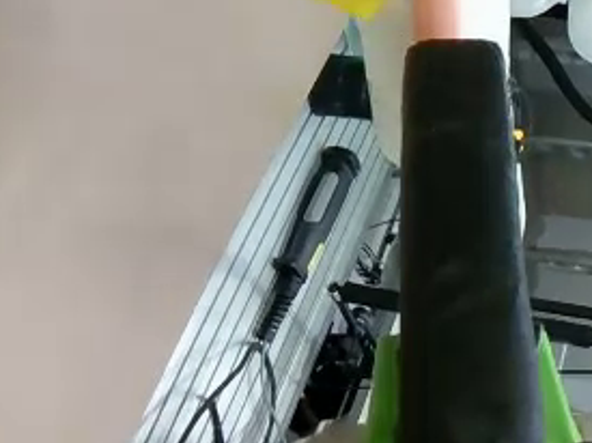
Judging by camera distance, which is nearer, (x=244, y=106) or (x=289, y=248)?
(x=244, y=106)

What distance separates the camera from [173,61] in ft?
1.535

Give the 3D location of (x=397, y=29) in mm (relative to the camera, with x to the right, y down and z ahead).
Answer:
(24, -47, 184)

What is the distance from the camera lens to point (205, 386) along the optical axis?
2.688 ft

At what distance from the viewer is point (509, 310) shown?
109mm

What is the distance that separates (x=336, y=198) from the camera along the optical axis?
978mm

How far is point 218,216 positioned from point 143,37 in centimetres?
14.9

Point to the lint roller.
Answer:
(375,31)

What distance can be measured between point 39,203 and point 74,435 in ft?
0.471

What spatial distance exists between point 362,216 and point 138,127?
2.230ft

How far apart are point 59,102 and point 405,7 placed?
261mm

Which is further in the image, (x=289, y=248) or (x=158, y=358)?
(x=289, y=248)

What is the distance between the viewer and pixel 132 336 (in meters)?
0.477

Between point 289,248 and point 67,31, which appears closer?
point 67,31

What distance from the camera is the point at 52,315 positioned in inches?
16.22

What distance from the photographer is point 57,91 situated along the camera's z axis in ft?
1.268

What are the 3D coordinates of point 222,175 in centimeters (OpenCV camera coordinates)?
(-5.1, -3.1, 54.0)

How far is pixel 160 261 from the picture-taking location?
49.2 centimetres
